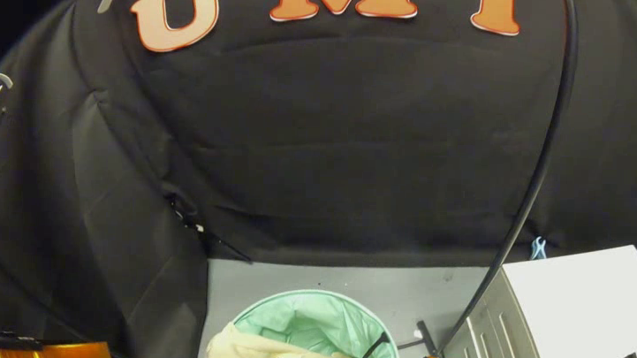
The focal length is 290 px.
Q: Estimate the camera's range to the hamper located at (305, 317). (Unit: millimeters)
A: 736mm
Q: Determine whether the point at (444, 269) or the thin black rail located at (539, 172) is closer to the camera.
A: the thin black rail located at (539, 172)
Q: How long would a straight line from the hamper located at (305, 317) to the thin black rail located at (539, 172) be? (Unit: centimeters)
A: 74cm
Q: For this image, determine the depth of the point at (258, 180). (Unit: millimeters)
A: 1028mm
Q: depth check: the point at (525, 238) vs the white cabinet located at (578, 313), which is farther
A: the point at (525, 238)
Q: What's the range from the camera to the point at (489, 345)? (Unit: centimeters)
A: 49cm
